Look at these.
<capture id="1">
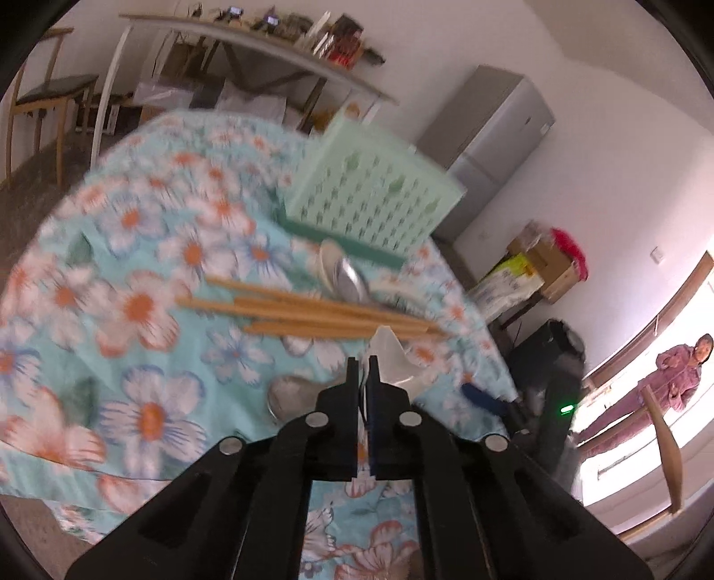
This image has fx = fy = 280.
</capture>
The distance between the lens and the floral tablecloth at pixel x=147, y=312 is 13.5 cm.
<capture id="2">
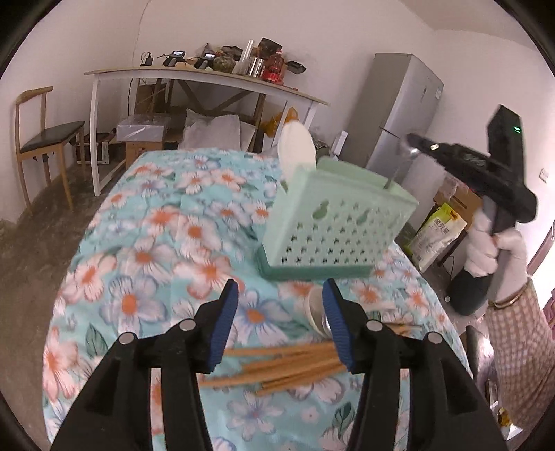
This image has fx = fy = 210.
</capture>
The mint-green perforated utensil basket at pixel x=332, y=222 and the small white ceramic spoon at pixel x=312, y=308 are 9.2 cm apart.
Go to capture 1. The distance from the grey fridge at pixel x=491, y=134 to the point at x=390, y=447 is 223.5 cm.
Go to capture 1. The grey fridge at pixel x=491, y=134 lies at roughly 160.0 cm from the camera.
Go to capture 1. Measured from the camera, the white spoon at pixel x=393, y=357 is 14.7 cm away.
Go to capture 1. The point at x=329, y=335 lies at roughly 21.3 cm from the camera.
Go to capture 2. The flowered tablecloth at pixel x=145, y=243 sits 20.8 cm from the camera.
